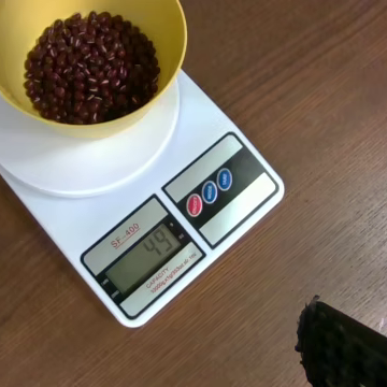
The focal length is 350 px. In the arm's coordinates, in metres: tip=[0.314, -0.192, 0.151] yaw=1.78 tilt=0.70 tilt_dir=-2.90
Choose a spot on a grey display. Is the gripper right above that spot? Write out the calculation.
Grey display: at (154, 253)
Going straight down, the gripper lands at: (145, 297)
Gap right in the picture ≈ 0.005 m
Gap up in the picture ≈ 0.030 m
Picture right, in the arm's axes = (cos(yaw), sin(yaw)) = (cos(1.78), sin(1.78)) = (-0.208, 0.978)
Picture up, in the arm's axes = (-sin(yaw), cos(yaw)) = (-0.978, -0.208)
Move = gap right × picture right + gap up × picture up = 0.005 × (-0.208, 0.978) + 0.030 × (-0.978, -0.208) = (-0.030, -0.001) m
Goal = tip + move = (0.314, -0.192) + (-0.030, -0.001) = (0.284, -0.193) m
Length of the move = √((-0.030)² + (-0.001)²) = 0.030 m
Lined up (within 0.02 m)? 0.030 ≥ 0.02, so no
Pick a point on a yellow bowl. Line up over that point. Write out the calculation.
Yellow bowl: at (165, 43)
Going straight down, the gripper lands at: (145, 297)
Gap right in the picture ≈ 0.011 m
Gap up in the picture ≈ 0.161 m
Picture right, in the arm's axes = (cos(yaw), sin(yaw)) = (cos(1.78), sin(1.78)) = (-0.208, 0.978)
Picture up, in the arm's axes = (-sin(yaw), cos(yaw)) = (-0.978, -0.208)
Move = gap right × picture right + gap up × picture up = 0.011 × (-0.208, 0.978) + 0.161 × (-0.978, -0.208) = (-0.160, -0.023) m
Goal = tip + move = (0.314, -0.192) + (-0.160, -0.023) = (0.154, -0.215) m
Length of the move = √((-0.160)² + (-0.023)²) = 0.162 m
Lined up already (within 0.02 m)? 0.162 ≥ 0.02, so no
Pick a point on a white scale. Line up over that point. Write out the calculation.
White scale: at (68, 161)
Going straight down, the gripper lands at: (145, 297)
Gap right in the picture ≈ -0.053 m
Gap up in the picture ≈ 0.087 m
Picture right, in the arm's axes = (cos(yaw), sin(yaw)) = (cos(1.78), sin(1.78)) = (-0.208, 0.978)
Picture up, in the arm's axes = (-sin(yaw), cos(yaw)) = (-0.978, -0.208)
Move = gap right × picture right + gap up × picture up = -0.053 × (-0.208, 0.978) + 0.087 × (-0.978, -0.208) = (-0.074, -0.070) m
Goal = tip + move = (0.314, -0.192) + (-0.074, -0.070) = (0.240, -0.262) m
Length of the move = √((-0.074)² + (-0.070)²) = 0.102 m
Lined up already (within 0.02 m)? 0.102 ≥ 0.02, so no
